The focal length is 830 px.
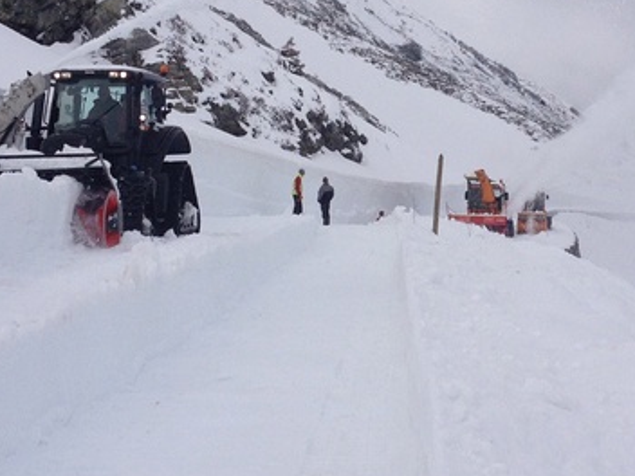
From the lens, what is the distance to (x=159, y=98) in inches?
551

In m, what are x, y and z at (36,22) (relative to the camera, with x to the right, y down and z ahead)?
(-9.22, -7.19, 28.17)

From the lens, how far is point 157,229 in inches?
581

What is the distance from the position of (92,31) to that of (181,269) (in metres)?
22.5

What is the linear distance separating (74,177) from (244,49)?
2823 cm

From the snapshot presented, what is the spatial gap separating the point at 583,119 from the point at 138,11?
57.0 feet

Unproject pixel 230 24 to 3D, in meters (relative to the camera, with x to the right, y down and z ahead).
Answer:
(-4.40, -10.82, 41.82)

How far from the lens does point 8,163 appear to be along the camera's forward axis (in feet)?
36.8

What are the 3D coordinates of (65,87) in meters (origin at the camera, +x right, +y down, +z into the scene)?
(-4.01, -2.45, 13.74)

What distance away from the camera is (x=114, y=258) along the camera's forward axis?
10.9 meters

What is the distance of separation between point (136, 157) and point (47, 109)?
1562 millimetres

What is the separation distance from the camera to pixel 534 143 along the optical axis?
71.9 metres

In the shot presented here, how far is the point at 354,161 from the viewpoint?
43200 mm

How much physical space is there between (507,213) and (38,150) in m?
23.7

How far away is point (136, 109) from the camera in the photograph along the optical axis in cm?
1361

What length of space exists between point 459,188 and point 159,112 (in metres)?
37.6

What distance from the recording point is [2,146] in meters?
13.8

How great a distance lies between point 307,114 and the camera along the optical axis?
39752mm
